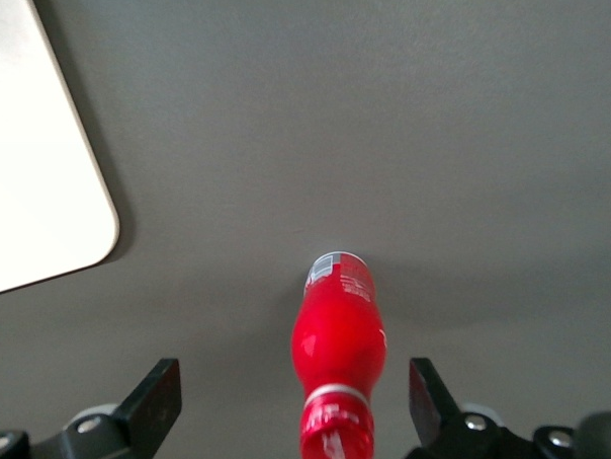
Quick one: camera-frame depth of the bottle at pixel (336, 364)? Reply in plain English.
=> The bottle at pixel (336, 364) sits 16.5 cm from the camera.
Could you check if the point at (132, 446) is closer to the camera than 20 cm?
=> Yes.
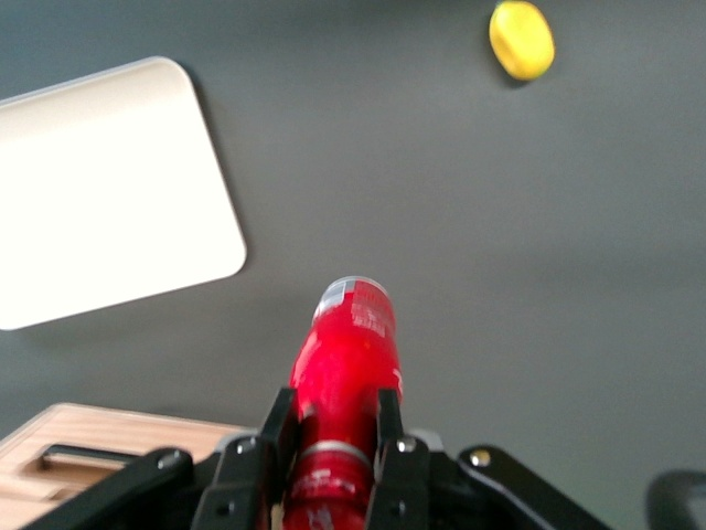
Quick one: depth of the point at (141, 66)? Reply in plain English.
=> The point at (141, 66) sits 48.5 cm from the camera.
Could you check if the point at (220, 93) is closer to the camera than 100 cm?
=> Yes.
